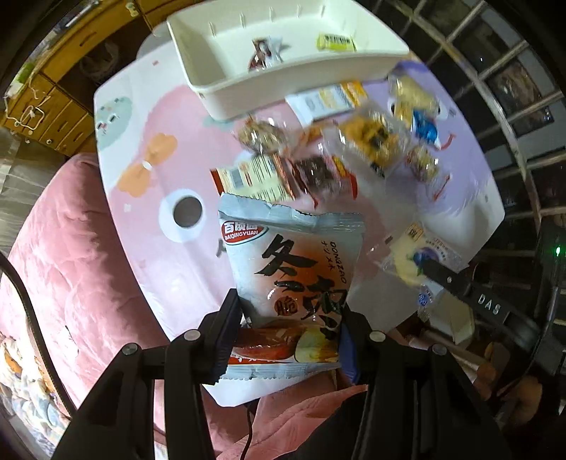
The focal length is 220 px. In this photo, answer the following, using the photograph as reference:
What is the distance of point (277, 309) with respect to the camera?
0.097 m

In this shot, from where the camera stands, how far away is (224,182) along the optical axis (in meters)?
0.244

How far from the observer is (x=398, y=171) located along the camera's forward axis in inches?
10.61

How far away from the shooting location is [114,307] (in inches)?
15.06

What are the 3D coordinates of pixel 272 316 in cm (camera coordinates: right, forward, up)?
(-0.4, 9.7, -3.6)

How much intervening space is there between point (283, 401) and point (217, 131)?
14.91 inches

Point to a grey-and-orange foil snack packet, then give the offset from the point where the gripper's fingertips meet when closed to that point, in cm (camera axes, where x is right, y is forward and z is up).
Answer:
(290,280), offset (0.4, -3.4, 1.7)

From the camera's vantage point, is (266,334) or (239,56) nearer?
(266,334)

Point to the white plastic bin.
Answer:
(219, 81)

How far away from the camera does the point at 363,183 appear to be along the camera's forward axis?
0.267 m

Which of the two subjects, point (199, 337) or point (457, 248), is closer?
point (199, 337)

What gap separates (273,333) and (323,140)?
21.9cm

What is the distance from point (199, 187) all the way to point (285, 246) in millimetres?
202

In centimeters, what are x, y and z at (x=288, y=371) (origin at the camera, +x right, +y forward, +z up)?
(0.4, 10.3, -7.1)

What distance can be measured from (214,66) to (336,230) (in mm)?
344

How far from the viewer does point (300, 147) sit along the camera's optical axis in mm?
244

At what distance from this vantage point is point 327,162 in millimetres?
250

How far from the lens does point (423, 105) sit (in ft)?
0.814
